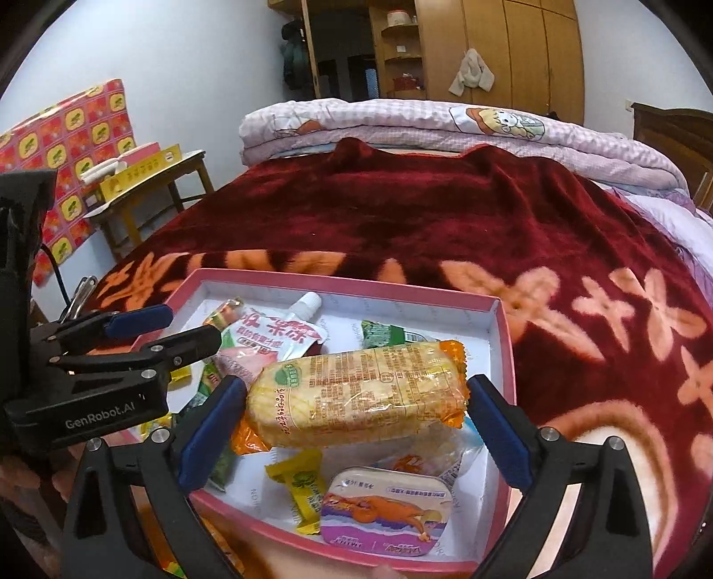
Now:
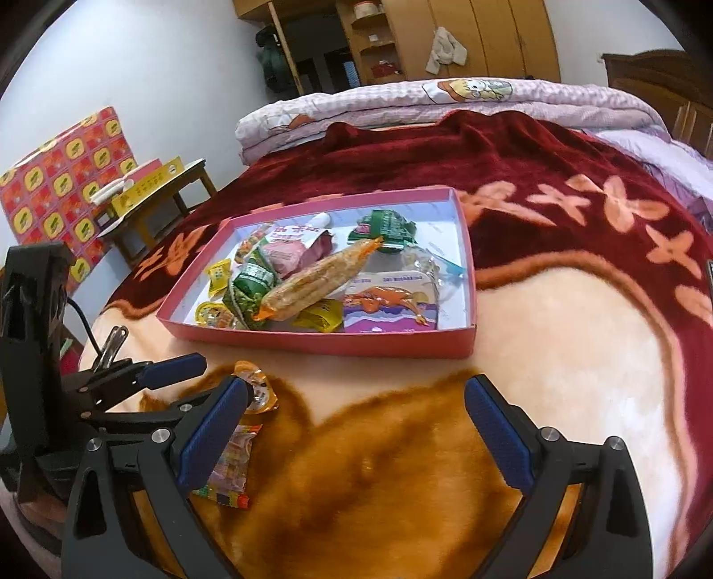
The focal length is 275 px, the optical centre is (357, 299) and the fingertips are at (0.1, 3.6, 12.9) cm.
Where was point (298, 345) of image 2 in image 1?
[265, 533]
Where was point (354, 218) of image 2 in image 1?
[356, 309]
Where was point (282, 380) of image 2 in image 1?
[249, 545]
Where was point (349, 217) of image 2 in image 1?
[349, 303]
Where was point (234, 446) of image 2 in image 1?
out of view
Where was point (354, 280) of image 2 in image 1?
[347, 477]
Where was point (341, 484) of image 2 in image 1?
out of view
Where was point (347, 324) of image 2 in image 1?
[325, 524]
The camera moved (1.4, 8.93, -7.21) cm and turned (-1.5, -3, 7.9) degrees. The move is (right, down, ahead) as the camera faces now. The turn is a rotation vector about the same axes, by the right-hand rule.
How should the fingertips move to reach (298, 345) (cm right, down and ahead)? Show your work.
Match in image 1: (265, 533)
Lens distortion: too large to triangulate
Depth by eye ≈ 17.7 cm
Right of the camera ≈ -3.9 cm
Down from the camera ≈ 3.1 cm
Offset = (right, down, depth) - fingertips = (-3.9, 3.1, 17.7) - (0.1, 3.6, 12.9) = (-4.0, -0.5, 4.8) cm
Between the fingers? no
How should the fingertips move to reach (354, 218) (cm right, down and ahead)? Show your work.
Match in image 1: (356, 309)
Lens distortion: small
Without the rotation = (356, 309) rotated by (1.5, 3, -7.9) degrees = (371, 301)
Disparity in y = 301 - 218 = 83 px
Pixels from centre = 301 - 299 = 2 px
Depth = (focal length * move down - pixels from centre * move ahead) / disparity = (275 * 8.93 - 2 * (-7.21)) / 83 = (2455.75 - (-14.42)) / 83 = 2470.17 / 83 = 29.8 cm
Right of the camera ≈ -0.4 cm
Down from the camera ≈ -9.0 cm
Offset = (right, down, depth) - fingertips = (-0.4, -9.0, 29.8) - (0.1, 3.6, 12.9) = (-0.5, -12.6, 16.9) cm
Between the fingers? no
